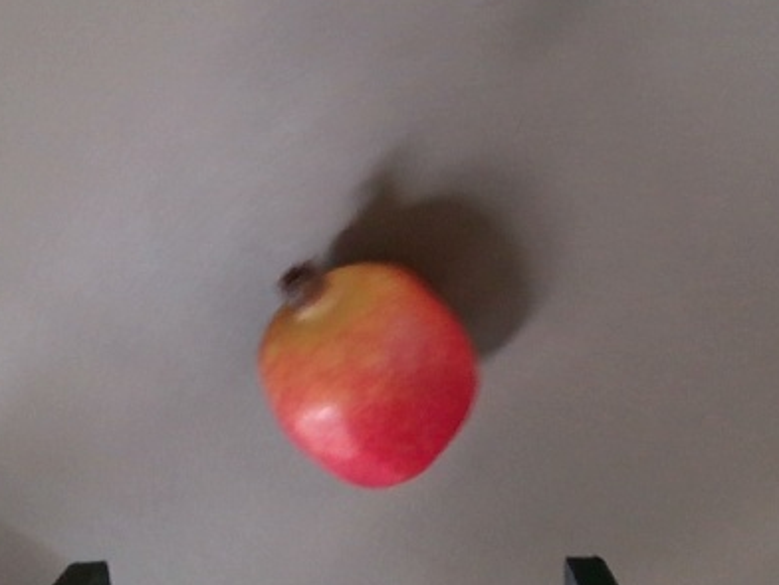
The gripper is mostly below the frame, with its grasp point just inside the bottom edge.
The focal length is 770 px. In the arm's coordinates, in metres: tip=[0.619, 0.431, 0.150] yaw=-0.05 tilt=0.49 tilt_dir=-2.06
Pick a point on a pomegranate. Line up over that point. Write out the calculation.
Pomegranate: pixel (369, 375)
Going straight down, the gripper lands at: (417, 331)
Offset right in the picture ~ -0.013 m
Offset up in the picture ~ -0.009 m
Picture right, in the arm's axes = (cos(yaw), sin(yaw)) = (cos(-0.05), sin(-0.05)) = (0.999, -0.050)
Picture up, in the arm's axes = (-sin(yaw), cos(yaw)) = (0.050, 0.999)
Move = offset right * picture right + offset up * picture up = -0.013 * (0.999, -0.050) + (-0.009) * (0.050, 0.999) = (-0.013, -0.008) m
Goal = tip + move = (0.619, 0.431) + (-0.013, -0.008) = (0.606, 0.423) m
Distance to move = sqrt((-0.013)**2 + (-0.008)**2) = 0.015 m
Lined up before moving (within 0.02 m)? 0.015 < 0.02, so yes
